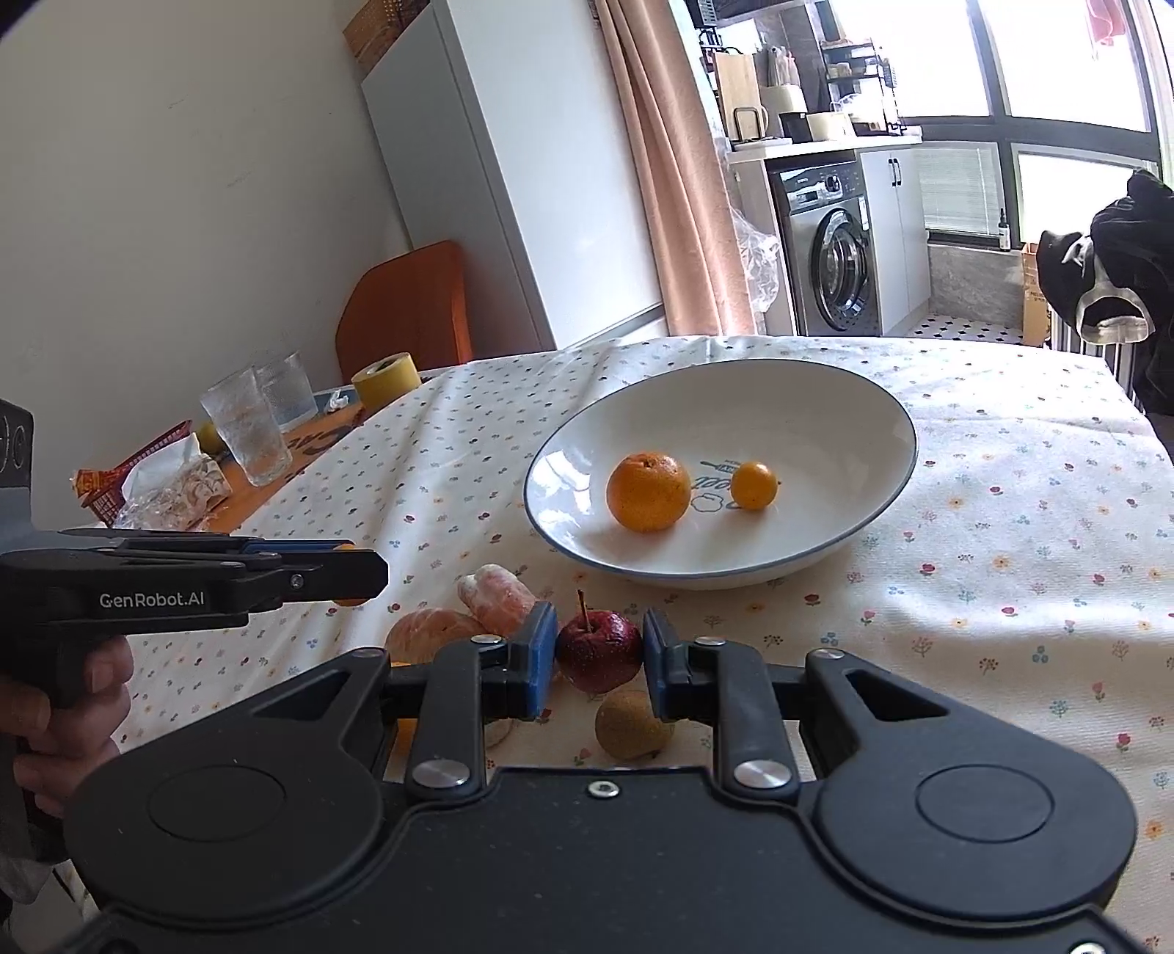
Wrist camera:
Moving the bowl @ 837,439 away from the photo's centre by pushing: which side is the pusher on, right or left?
Left
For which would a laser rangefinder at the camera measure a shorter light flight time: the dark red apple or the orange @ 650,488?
The dark red apple
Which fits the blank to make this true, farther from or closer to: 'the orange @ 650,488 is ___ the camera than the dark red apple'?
Farther from
